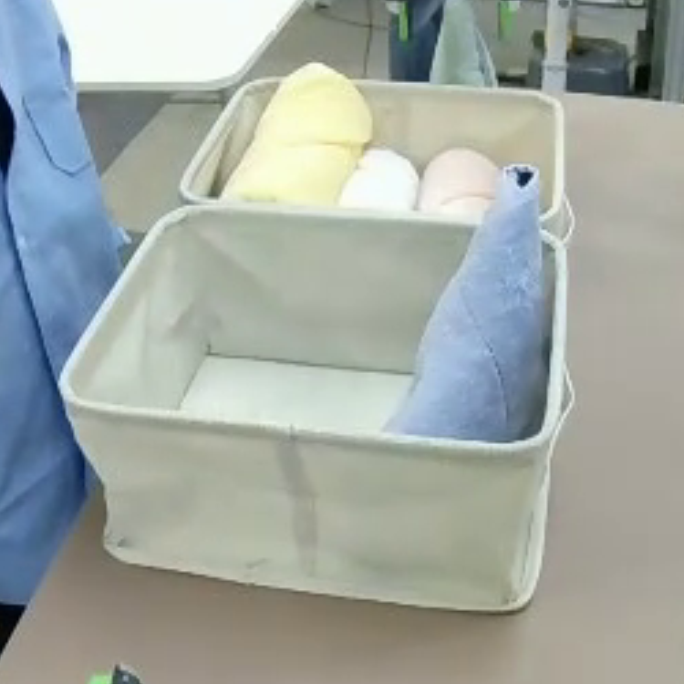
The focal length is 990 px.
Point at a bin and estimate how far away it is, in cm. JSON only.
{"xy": [239, 378], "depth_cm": 75.3}
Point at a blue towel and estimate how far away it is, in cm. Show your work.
Pixel: (480, 354)
Opposite edges: (444, 295), (549, 335)
Apparent size = √((549 − 444)² + (335 − 295)²) = 112 px
True size ≈ 7.1 cm
Distance from the camera = focal length × true size ÷ apparent size = 990 × 7.1 ÷ 112 = 62.8 cm
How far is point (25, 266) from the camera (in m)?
0.75
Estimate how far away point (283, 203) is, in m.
0.68
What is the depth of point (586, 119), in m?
1.09
